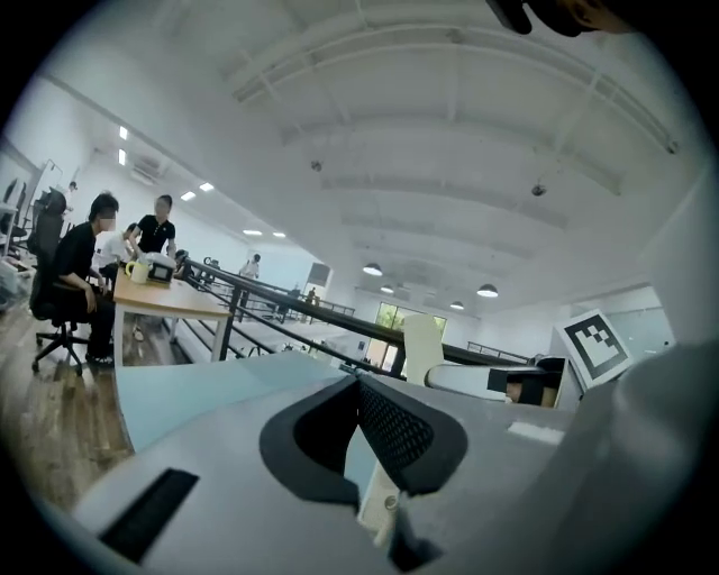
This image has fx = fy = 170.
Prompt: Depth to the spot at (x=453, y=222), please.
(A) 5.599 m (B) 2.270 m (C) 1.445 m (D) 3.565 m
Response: D

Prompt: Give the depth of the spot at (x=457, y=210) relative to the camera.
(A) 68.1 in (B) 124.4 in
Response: B

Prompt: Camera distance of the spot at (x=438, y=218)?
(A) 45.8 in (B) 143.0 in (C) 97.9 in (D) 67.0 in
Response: B

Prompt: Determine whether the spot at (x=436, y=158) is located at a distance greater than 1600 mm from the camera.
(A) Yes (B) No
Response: A

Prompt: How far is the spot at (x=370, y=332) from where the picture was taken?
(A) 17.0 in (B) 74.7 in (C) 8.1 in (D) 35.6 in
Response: D

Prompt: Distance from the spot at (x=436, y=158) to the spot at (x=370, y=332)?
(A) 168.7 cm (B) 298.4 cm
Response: B

